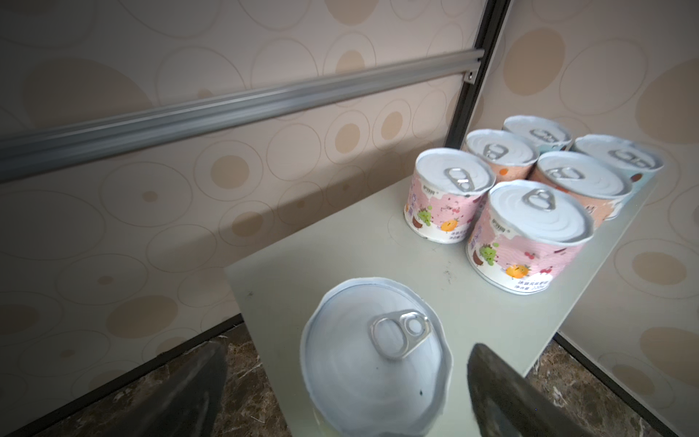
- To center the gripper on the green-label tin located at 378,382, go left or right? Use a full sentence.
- With the gripper as reference, the green-label tin located at 378,382 sits to the right.
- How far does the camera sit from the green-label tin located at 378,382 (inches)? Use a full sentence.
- The green-label tin located at 378,382 is at a depth of 4 inches.
